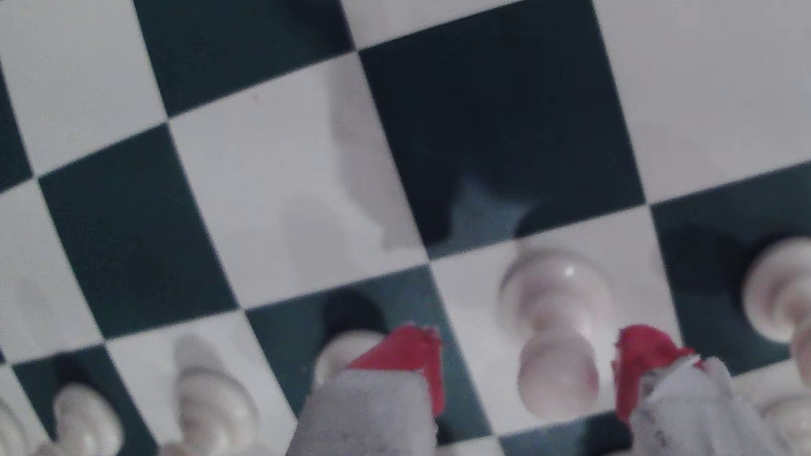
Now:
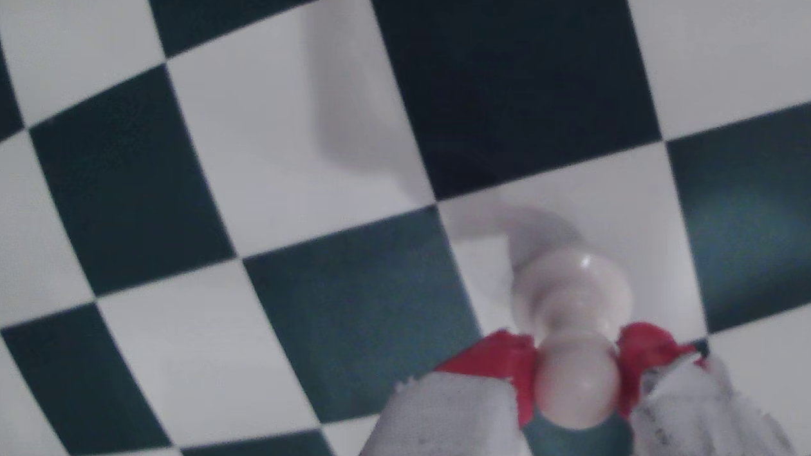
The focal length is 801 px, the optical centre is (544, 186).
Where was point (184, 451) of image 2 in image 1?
[39, 182]
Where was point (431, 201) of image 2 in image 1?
out of view
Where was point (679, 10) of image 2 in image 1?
out of view
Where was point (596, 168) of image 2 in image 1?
out of view
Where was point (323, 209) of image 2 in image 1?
out of view
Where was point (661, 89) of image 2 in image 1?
out of view
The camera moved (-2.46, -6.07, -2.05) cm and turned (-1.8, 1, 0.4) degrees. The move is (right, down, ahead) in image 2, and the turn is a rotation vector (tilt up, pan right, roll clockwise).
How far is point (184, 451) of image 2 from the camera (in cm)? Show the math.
Same point in image 1: (39, 182)
Lens distortion: too large to triangulate
Depth by eye: about 14.5 cm
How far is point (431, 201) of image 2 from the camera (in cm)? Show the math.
Same point in image 1: out of view, so can't triangulate
Depth by eye: about 12.6 cm
